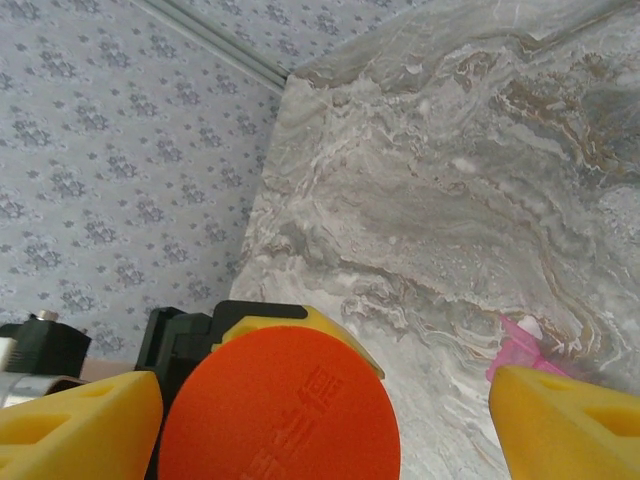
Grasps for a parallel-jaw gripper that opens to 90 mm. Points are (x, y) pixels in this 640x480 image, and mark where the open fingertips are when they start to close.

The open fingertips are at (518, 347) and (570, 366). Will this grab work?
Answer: No

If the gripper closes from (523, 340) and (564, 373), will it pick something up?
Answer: No

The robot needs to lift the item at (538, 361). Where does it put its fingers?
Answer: [[529, 369], [554, 340]]

